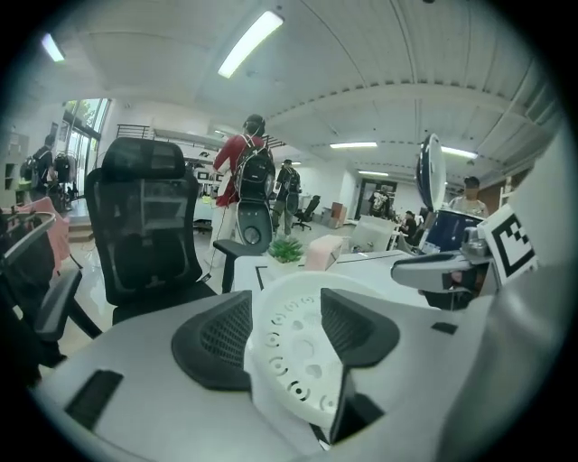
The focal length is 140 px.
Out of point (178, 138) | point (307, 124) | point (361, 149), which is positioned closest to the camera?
point (178, 138)

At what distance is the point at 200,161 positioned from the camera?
7.093ft

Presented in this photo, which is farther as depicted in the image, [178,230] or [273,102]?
[273,102]

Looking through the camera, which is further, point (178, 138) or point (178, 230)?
point (178, 138)

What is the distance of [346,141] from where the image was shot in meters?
3.49

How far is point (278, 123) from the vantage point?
2849 millimetres

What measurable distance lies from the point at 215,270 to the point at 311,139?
4.37 metres

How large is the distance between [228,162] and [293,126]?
3.15 m

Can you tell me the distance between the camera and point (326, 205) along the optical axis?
5.43 m

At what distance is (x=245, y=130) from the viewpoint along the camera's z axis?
3.555 ft

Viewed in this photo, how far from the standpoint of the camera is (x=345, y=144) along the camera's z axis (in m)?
2.92

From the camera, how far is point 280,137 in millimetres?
3630

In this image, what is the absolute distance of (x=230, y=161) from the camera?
1026 millimetres

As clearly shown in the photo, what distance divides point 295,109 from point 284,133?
1.33 m

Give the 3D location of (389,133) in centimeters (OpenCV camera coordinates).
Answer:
(243.4, -220.8, 237.3)

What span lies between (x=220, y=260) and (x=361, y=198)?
21.063ft

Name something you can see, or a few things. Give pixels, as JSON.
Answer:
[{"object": "thin tray", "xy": [298, 352]}]

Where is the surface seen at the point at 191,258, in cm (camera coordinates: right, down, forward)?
(-48.3, 16.4, 59.7)
